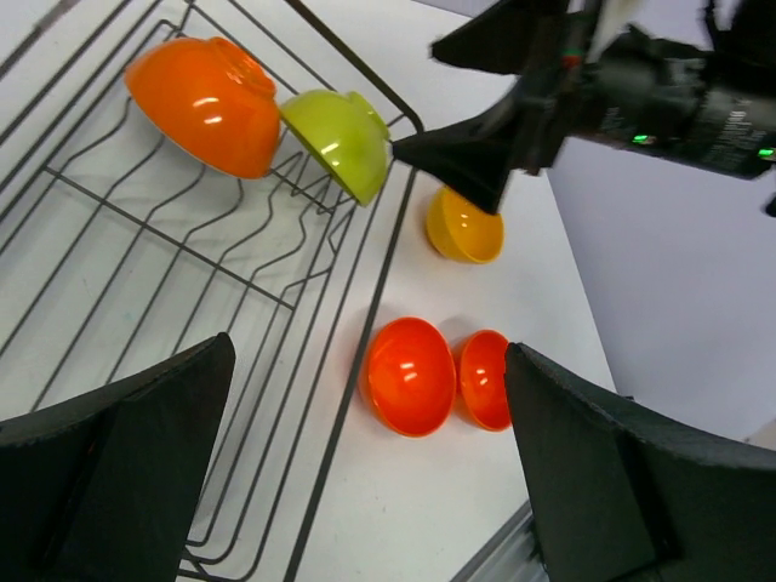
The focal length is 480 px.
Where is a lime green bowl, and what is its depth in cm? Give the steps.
Position in the image: (341, 127)
Opposite edges: (307, 92), (385, 177)
Size in the image = √((385 − 307)² + (177 − 92)²) = 115 px
Real size ≈ 9.2 cm
Distance from the camera = focal length × real size / size in the image = 480 × 9.2 / 115 = 38.4 cm
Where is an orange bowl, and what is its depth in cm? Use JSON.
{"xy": [203, 91], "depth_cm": 31.0}
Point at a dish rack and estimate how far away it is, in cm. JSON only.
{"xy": [138, 251], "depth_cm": 36.4}
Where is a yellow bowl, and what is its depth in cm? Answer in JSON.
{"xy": [475, 243], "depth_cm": 60.8}
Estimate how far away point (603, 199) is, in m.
0.809
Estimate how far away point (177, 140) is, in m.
0.309
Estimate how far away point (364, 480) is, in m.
0.456
